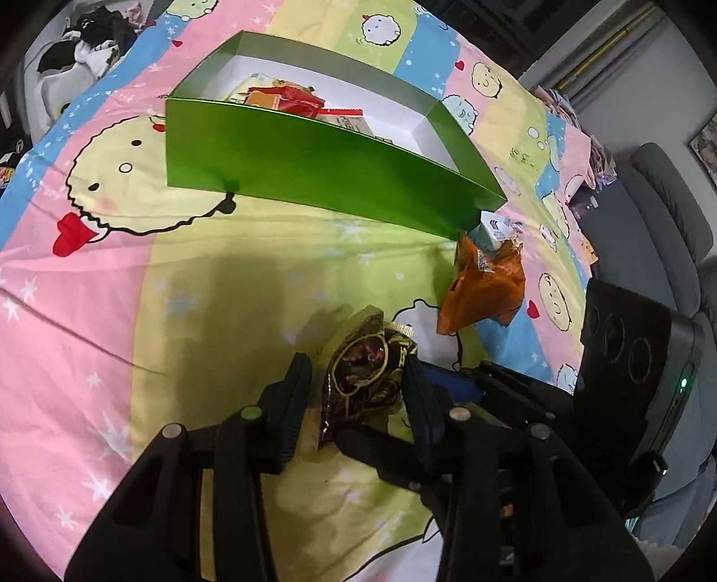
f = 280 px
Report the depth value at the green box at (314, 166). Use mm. approx. 161 mm
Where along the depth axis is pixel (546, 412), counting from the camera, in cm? approx. 11.7 cm
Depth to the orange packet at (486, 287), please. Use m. approx. 0.180 m
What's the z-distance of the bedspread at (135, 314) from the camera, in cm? approx. 10.8 cm
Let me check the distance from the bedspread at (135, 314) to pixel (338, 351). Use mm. approx. 109 mm
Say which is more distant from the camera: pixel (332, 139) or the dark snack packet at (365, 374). pixel (332, 139)
